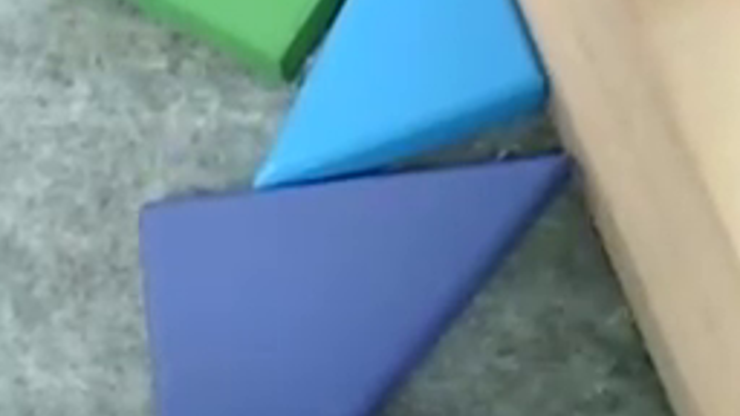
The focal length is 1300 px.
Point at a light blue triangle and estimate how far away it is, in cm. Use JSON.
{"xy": [429, 62], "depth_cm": 14.3}
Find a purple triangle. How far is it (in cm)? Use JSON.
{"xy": [299, 301], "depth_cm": 13.9}
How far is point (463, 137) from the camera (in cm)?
14.4
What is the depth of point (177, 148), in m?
0.15
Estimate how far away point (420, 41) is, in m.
0.14
